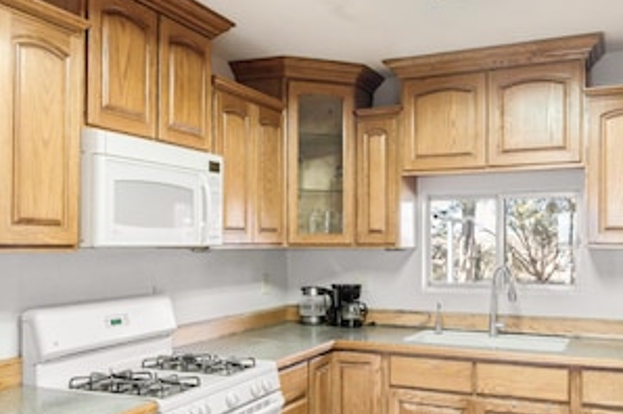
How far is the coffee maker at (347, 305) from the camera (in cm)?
389.3
